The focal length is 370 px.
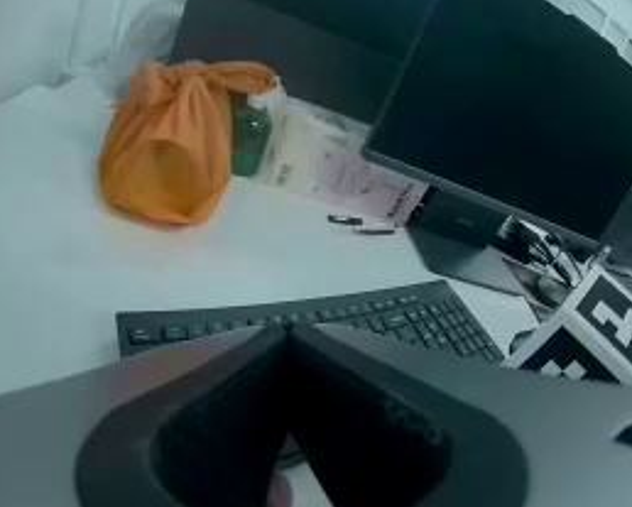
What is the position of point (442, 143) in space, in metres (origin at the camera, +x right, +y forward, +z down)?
(0.186, 0.511, -0.154)

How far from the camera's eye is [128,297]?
0.308 m

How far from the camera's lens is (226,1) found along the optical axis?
44.8cm

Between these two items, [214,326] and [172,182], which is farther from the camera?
[172,182]

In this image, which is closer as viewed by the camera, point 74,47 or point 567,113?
point 567,113

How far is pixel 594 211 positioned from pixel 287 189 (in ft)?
1.879

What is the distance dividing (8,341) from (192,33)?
470 millimetres

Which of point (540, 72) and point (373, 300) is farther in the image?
point (540, 72)

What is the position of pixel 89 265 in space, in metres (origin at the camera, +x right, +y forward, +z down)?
(-0.205, 0.310, 0.020)

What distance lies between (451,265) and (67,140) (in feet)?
2.027

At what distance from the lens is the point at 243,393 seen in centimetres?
9.2

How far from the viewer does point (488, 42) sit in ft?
1.408

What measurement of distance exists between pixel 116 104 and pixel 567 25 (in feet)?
2.442

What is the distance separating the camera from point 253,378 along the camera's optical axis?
0.097 m

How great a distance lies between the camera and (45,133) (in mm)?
409

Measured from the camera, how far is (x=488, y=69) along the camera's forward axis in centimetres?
45.2

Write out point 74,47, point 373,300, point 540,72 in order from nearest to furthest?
point 373,300, point 540,72, point 74,47

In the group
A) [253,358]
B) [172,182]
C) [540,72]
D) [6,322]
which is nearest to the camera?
[253,358]

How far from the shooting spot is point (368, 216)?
2.114ft

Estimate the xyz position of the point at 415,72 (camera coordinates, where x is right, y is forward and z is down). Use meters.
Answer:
(0.138, 0.448, -0.236)

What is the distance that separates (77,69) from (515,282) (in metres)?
1.009

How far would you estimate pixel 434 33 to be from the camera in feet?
1.370

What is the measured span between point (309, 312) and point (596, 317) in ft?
0.780
